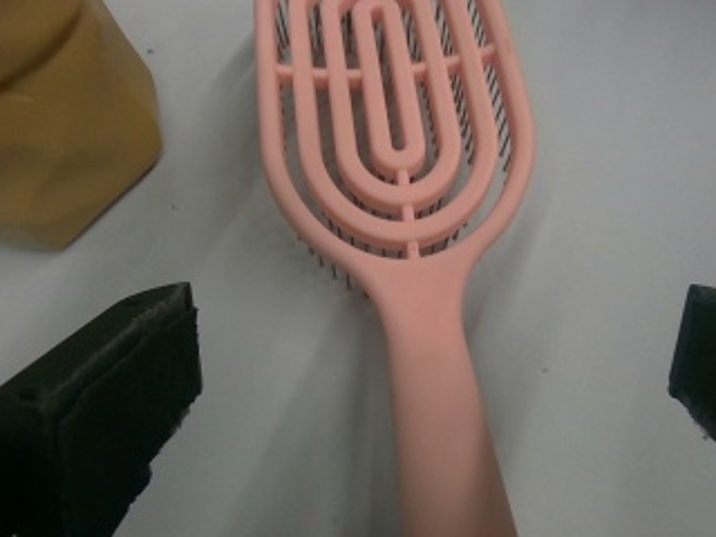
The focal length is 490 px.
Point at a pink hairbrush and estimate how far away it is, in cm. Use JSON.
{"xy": [397, 126], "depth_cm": 13.7}
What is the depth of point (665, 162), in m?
0.178
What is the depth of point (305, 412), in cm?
13.7
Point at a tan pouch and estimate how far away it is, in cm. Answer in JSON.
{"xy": [41, 137], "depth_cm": 11.1}
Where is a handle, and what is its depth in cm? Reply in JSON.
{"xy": [453, 495], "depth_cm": 10.5}
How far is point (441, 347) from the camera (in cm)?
12.0
